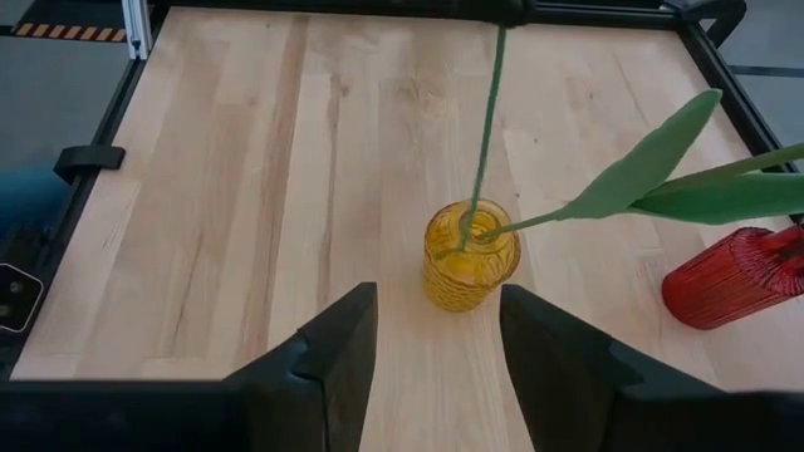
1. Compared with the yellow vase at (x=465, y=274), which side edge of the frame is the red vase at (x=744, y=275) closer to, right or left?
Right.
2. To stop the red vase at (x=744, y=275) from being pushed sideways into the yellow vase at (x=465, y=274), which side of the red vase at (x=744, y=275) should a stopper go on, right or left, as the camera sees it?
Left.
